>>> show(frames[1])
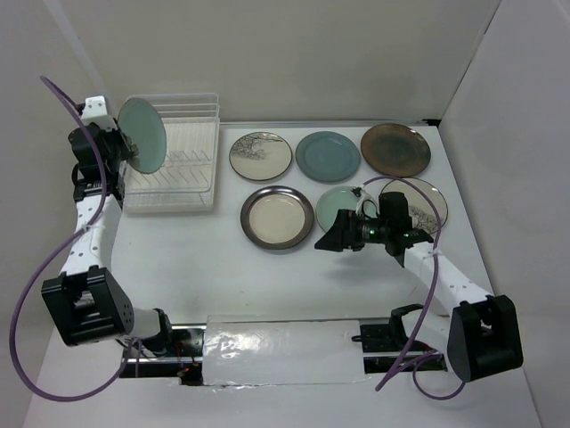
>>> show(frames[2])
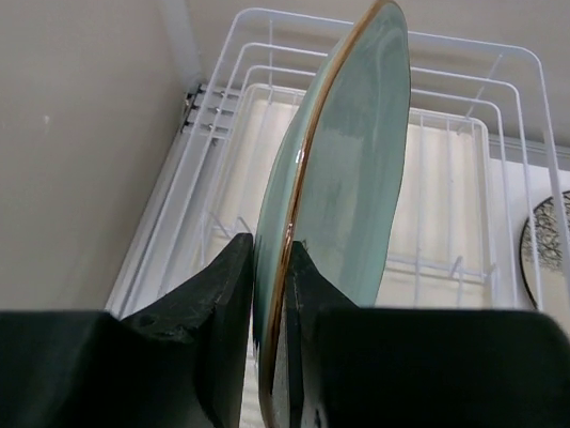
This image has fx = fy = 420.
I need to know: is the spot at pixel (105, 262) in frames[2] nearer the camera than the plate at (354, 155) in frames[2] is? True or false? false
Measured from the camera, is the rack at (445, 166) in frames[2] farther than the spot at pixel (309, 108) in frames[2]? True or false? true
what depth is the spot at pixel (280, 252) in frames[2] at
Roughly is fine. Somewhere near 12cm.
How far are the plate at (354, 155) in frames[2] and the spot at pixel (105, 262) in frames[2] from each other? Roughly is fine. ~33cm
